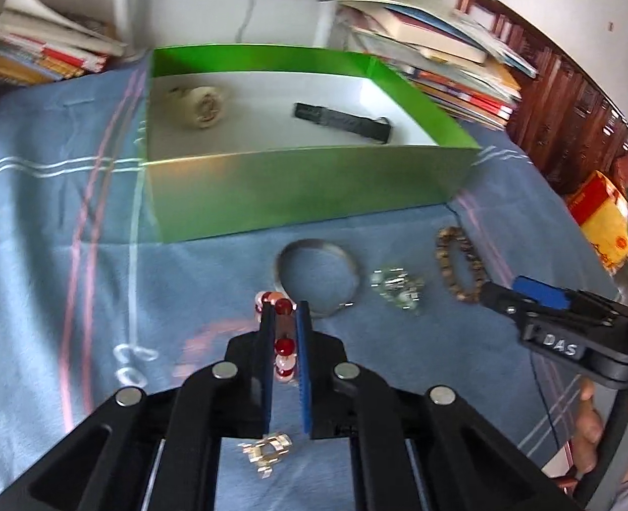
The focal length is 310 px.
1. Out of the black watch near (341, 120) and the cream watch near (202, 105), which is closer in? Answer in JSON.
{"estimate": "cream watch"}
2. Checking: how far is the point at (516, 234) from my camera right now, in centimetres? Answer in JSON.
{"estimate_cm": 30.8}
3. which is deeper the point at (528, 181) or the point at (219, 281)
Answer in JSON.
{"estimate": "point at (528, 181)"}
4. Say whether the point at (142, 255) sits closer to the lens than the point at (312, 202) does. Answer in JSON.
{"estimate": true}
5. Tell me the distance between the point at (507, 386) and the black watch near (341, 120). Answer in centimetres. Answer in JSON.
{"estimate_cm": 29.9}
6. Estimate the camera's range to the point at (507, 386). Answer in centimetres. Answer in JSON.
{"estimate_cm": 19.5}
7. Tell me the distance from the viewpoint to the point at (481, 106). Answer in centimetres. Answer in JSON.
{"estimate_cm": 43.8}
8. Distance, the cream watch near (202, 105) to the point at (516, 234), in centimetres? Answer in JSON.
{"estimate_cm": 37.0}
